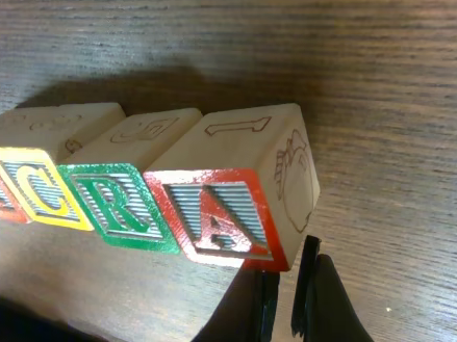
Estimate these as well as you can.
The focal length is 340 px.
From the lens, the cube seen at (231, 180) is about 3 inches away.
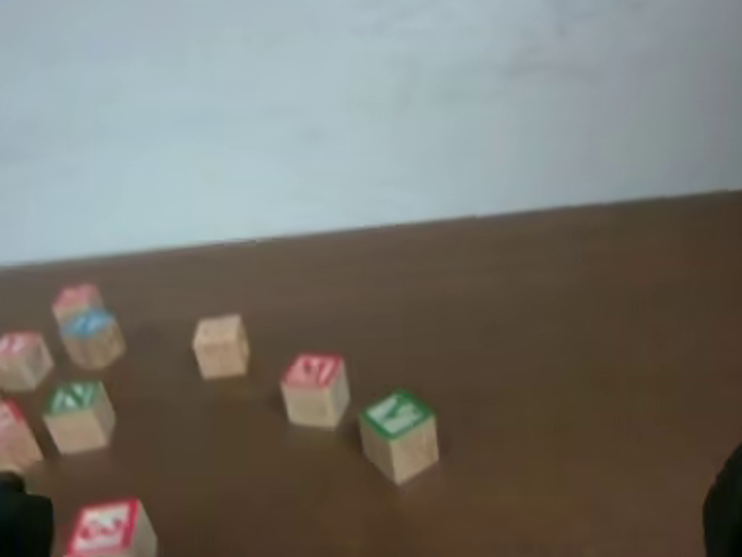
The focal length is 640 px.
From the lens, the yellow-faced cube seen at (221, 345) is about 17 inches away.
